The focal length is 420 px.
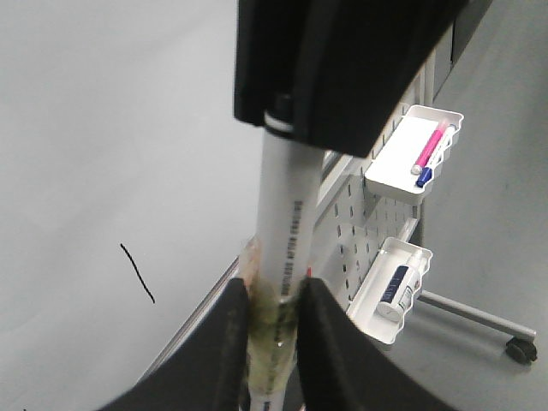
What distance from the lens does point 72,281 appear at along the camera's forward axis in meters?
0.24

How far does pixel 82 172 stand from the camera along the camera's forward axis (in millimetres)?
232

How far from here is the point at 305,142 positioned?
8.2 centimetres

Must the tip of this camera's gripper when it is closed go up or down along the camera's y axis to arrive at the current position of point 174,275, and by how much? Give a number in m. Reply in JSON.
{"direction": "down", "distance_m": 0.031}

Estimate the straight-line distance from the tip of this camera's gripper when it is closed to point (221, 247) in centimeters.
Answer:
23.8

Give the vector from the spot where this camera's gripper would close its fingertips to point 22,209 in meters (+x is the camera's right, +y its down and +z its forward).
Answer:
(-0.124, -0.023, 0.094)

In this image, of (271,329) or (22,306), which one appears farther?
(22,306)

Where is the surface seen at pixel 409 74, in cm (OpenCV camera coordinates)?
(2.5, -2.1, 7.9)

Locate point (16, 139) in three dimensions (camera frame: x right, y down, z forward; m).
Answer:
(-0.122, -0.023, 0.201)

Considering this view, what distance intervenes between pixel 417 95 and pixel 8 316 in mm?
669

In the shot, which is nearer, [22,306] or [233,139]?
[22,306]

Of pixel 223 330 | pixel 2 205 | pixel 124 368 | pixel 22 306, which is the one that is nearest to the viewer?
pixel 223 330

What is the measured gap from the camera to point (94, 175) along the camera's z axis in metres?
0.24

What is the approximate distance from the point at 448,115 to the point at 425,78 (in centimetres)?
8.0

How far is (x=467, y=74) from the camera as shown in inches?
69.21

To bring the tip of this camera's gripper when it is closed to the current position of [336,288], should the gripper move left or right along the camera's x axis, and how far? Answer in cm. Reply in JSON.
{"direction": "right", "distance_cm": 9.3}

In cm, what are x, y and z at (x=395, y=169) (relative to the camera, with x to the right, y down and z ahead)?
(17.9, -2.9, 62.6)

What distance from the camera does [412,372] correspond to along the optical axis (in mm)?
1022

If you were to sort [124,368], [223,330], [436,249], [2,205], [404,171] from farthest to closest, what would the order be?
[436,249] → [404,171] → [124,368] → [2,205] → [223,330]

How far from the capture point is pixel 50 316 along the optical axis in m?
0.24

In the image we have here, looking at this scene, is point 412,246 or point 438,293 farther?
point 438,293

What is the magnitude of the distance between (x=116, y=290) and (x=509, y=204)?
1.29 metres

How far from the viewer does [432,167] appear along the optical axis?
616 millimetres

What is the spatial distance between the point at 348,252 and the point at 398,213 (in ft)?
0.72

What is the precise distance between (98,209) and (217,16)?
0.15 m

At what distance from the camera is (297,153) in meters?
0.09

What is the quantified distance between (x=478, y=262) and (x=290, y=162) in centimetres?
124.0
